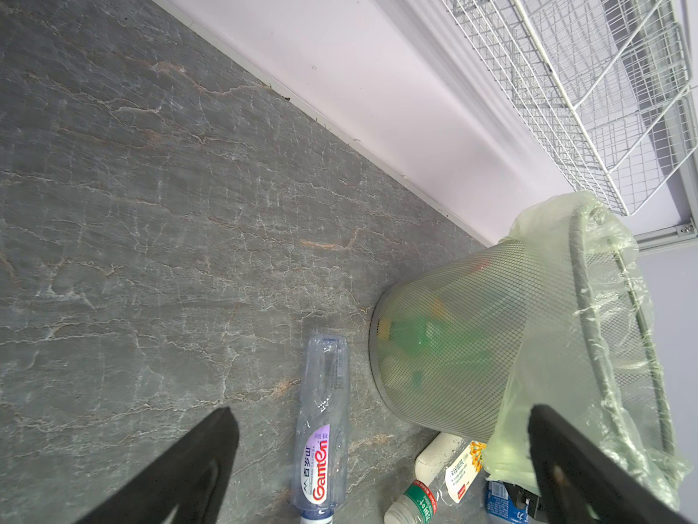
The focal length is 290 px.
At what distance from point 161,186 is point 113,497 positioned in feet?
1.020

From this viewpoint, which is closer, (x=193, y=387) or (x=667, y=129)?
(x=193, y=387)

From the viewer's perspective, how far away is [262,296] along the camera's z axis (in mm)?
355

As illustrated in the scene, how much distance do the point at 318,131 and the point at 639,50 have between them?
1.385ft

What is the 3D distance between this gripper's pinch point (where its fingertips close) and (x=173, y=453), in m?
0.054

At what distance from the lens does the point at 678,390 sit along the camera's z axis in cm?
55.3

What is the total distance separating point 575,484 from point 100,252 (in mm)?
349

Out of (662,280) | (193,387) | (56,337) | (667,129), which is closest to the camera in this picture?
(56,337)

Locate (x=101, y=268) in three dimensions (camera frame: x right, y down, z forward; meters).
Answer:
(-0.212, 0.005, 0.278)

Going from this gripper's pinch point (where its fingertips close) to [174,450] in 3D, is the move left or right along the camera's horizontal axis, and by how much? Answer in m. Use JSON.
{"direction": "left", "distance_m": 0.052}

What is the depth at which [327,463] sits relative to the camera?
29.8 cm

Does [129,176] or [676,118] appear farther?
[676,118]

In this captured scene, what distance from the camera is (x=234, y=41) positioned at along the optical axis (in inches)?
16.12

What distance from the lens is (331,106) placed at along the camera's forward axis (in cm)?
48.4

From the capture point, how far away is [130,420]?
10.44 inches

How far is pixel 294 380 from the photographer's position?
35.4 cm

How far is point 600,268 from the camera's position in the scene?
352 millimetres

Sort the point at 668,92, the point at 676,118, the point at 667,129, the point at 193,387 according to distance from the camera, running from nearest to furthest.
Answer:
the point at 193,387 < the point at 668,92 < the point at 676,118 < the point at 667,129

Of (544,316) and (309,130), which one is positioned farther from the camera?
(309,130)

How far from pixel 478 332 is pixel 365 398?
7.52 inches

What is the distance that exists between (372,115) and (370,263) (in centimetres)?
23.2

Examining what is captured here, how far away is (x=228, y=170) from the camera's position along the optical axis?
0.366 m

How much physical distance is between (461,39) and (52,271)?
492mm

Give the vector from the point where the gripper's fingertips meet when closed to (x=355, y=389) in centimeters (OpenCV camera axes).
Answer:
(0.3, 11.1, 30.7)

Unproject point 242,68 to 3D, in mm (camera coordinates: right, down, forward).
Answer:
(-140, -244, 410)

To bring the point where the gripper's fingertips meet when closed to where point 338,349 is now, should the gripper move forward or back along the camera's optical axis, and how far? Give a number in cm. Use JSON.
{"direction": "forward", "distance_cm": 24.6}

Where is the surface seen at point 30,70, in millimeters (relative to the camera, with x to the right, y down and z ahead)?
(-272, -154, 281)
